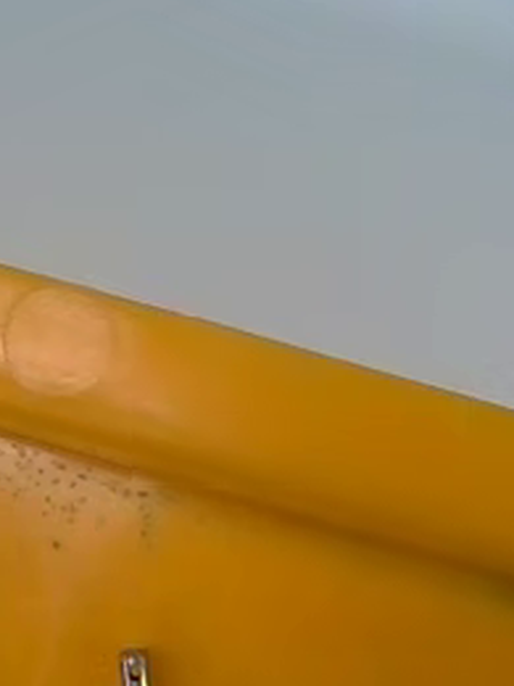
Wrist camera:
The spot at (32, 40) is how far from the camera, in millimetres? Roughly 190 millimetres from the viewpoint.
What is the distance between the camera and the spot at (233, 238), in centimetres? Close to 18.5 centimetres.
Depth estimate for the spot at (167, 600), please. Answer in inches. Maybe 6.9 inches.
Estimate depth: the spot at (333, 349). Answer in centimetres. 18.2 centimetres.
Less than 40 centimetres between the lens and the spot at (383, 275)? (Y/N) Y
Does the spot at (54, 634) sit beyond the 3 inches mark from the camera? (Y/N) Y
